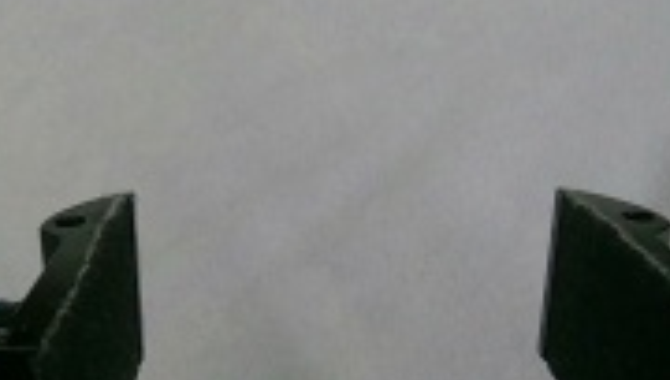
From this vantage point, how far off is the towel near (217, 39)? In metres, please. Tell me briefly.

Measured from the camera, the towel near (217, 39) is 0.243 m away.

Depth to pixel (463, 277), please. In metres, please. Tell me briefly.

Relative to the camera, pixel (463, 277) sits at a depth of 0.194 m.

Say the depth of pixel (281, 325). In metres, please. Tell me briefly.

Pixel (281, 325) appears at a camera distance of 0.186 m.

